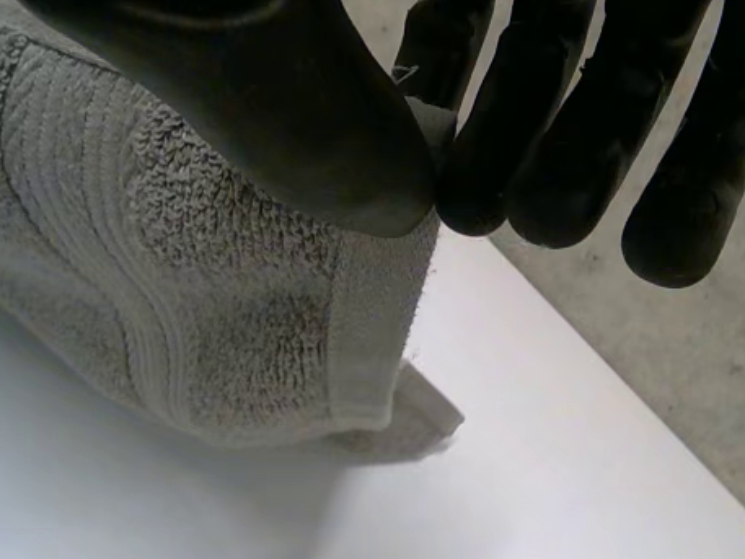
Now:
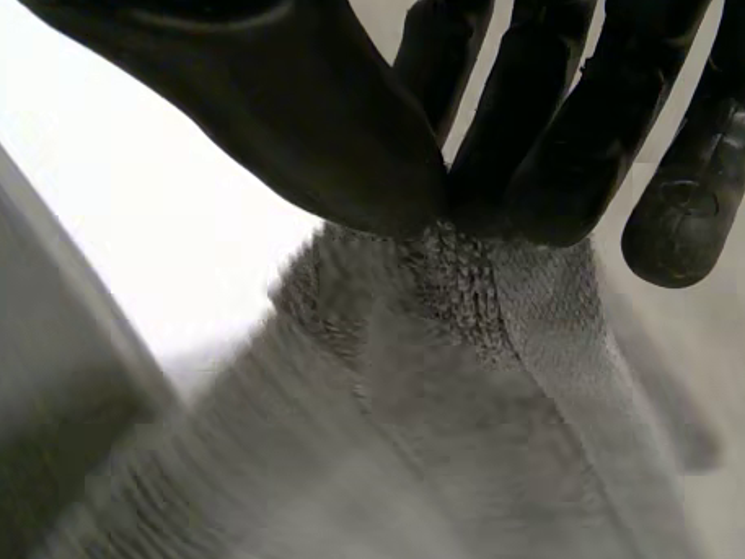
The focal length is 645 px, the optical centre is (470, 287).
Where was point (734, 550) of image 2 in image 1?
out of view
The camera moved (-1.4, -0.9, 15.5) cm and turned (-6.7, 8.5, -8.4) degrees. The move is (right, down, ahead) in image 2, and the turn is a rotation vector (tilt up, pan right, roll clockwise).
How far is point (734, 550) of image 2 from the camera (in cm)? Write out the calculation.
Same point in image 1: out of view, so can't triangulate
Depth by eye ≈ 61.6 cm
